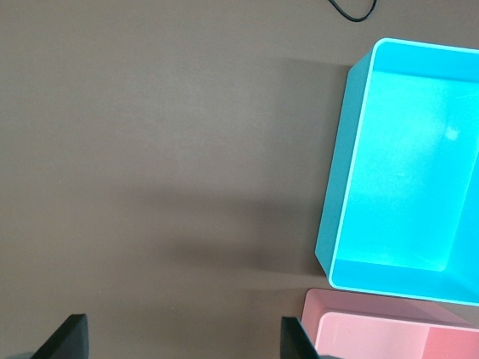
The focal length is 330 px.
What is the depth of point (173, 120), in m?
0.506
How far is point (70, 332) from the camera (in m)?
0.131
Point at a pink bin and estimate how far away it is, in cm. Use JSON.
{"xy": [387, 335], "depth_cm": 55.9}
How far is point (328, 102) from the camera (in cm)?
49.6
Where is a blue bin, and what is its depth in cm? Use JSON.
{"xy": [398, 232], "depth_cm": 52.9}
